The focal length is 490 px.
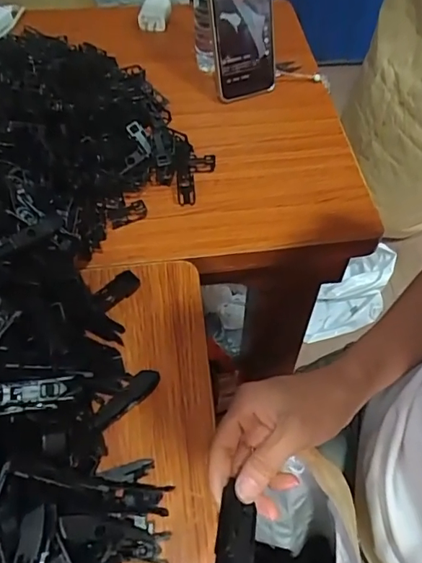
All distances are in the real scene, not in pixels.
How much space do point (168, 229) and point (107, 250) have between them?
0.213 ft

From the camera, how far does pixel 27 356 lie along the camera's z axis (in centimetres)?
36.0

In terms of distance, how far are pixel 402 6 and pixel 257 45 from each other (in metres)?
0.45

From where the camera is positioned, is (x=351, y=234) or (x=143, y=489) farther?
(x=351, y=234)

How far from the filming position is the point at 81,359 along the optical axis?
38.4 cm

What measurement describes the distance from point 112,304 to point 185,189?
15.5cm

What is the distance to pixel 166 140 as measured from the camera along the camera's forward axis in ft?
1.73

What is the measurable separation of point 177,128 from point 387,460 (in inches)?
16.51

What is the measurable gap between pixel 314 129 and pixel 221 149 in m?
0.12

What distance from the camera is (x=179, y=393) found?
0.40 m

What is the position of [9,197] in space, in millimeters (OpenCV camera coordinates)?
(-178, -74, 434)

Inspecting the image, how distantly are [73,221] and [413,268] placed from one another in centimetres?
96.6

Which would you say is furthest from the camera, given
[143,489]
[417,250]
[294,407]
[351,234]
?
[417,250]

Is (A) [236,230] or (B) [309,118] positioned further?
(B) [309,118]

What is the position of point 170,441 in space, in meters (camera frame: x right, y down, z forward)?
(-0.031, 0.122, 0.384)

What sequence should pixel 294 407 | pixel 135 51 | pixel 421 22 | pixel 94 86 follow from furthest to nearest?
pixel 421 22, pixel 135 51, pixel 94 86, pixel 294 407

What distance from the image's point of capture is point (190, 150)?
548 mm

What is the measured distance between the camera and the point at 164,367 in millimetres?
417

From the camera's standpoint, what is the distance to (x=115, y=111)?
53.6cm

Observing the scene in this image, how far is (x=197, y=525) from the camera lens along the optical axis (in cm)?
36.2

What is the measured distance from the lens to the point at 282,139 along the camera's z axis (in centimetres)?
57.7

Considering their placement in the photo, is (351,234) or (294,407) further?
(351,234)

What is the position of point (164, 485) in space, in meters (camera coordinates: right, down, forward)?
(-0.034, 0.150, 0.372)
